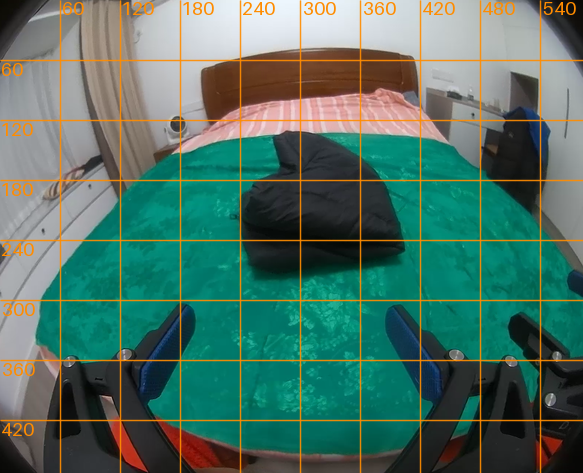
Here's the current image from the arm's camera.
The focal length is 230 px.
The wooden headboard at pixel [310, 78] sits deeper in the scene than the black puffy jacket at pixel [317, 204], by 139.6 cm.
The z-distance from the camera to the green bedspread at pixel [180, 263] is 45.1 cm.
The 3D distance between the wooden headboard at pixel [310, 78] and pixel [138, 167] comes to 189.0 cm.
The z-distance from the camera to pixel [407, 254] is 39.0 cm.
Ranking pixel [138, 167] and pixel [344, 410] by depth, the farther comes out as pixel [138, 167].
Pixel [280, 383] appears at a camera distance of 24.2 cm.
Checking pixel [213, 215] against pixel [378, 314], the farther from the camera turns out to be pixel [213, 215].
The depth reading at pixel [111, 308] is 35.0 cm.
